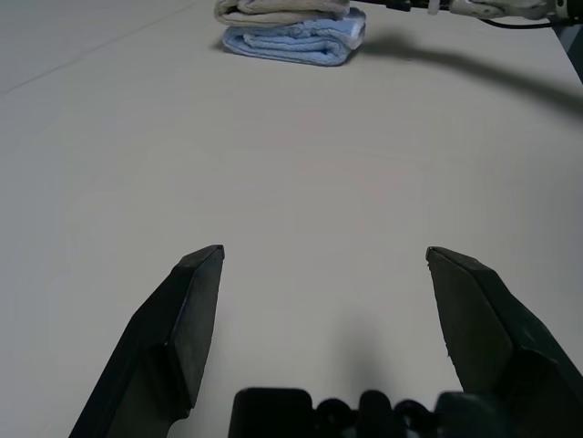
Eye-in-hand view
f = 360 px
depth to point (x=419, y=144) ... 0.323 meters
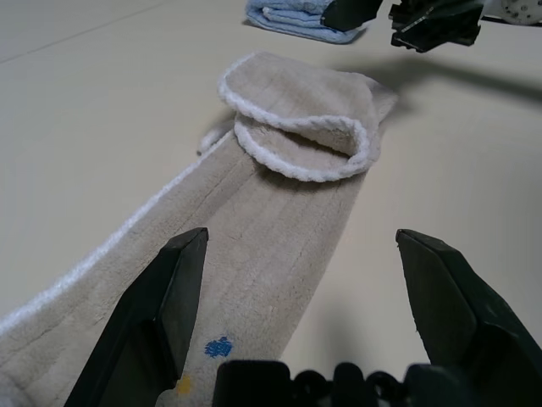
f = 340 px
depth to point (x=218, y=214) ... 0.220 meters
